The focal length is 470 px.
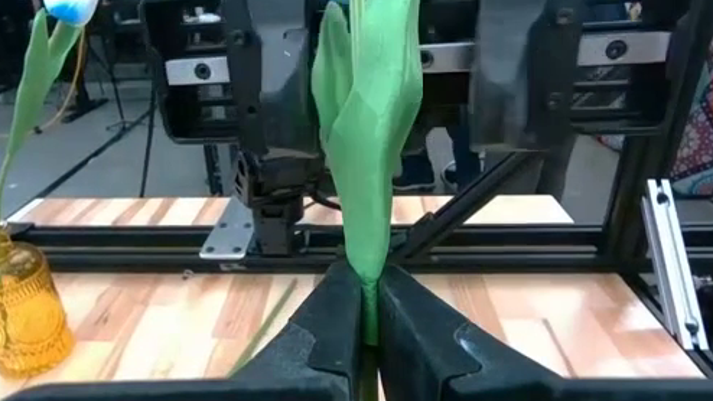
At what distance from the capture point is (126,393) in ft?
0.111

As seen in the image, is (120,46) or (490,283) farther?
(120,46)

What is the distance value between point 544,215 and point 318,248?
0.296 meters

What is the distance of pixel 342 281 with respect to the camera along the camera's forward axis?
0.094 m

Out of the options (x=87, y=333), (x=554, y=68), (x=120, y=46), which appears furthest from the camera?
(x=120, y=46)

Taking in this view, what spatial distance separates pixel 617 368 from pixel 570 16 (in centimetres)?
34.4

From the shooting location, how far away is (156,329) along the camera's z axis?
424 mm

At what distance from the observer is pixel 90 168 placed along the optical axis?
10.033ft

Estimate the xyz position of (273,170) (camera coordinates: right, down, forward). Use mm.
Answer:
(-80, -28, 447)

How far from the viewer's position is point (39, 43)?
0.929ft

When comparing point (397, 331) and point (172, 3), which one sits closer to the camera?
point (397, 331)

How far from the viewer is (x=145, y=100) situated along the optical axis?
4406 mm

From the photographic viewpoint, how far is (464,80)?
17.1 cm

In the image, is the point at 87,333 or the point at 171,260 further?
the point at 171,260

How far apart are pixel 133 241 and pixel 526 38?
51.7 cm

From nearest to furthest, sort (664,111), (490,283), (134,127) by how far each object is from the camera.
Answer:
(664,111), (490,283), (134,127)

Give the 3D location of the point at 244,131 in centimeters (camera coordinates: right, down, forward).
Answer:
(-4.0, -2.5, 16.6)

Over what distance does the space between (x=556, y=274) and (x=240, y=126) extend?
43.4 centimetres

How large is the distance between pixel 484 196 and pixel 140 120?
4.030 m

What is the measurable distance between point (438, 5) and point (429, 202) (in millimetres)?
488

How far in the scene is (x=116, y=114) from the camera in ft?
13.483

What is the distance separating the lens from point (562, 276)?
1.646ft

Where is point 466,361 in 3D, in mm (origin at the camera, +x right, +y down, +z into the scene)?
(15, 21, 63)
